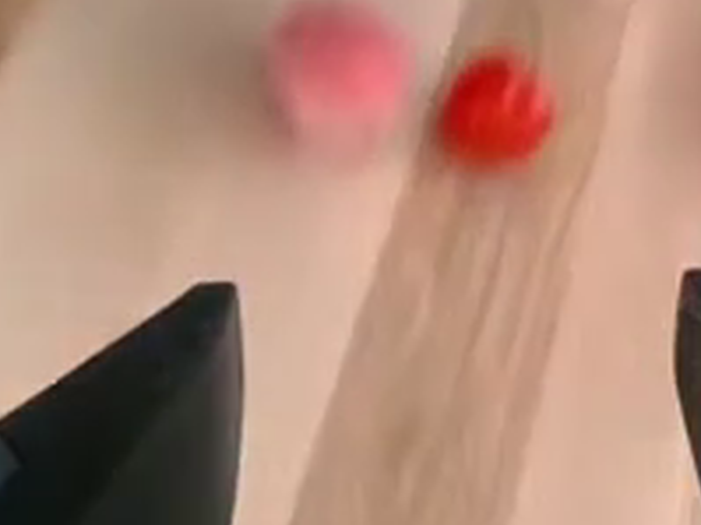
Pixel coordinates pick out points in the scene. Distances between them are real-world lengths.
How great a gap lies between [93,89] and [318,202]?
0.053m

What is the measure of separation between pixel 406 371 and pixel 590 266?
2.34 inches

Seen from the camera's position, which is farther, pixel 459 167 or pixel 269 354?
pixel 459 167

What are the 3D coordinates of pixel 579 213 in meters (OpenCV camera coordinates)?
(0.055, -0.012, 0.277)

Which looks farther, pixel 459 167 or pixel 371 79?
pixel 459 167

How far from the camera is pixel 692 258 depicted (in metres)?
0.290

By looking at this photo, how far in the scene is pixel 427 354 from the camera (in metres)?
0.245

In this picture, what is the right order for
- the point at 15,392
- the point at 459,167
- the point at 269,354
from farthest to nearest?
the point at 459,167 → the point at 269,354 → the point at 15,392

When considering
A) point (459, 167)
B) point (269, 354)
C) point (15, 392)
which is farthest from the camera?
point (459, 167)

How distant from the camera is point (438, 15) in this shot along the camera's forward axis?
27.5 centimetres

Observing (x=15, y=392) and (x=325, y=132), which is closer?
(x=15, y=392)

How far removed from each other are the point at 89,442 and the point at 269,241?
0.535 feet

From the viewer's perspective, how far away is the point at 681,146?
0.984ft

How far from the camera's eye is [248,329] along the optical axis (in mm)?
228

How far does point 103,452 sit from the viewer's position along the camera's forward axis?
0.236ft

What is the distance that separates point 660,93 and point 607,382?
0.085 metres

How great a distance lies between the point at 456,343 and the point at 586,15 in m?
0.104

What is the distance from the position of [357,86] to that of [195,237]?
45 mm

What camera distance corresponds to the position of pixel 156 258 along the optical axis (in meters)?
0.223

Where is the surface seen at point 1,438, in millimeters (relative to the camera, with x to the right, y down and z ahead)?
(-22, 11, 74)

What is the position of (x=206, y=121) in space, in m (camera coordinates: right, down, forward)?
(-0.030, -0.030, 0.236)

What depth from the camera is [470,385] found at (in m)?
0.248

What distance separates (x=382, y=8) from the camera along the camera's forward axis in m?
0.267
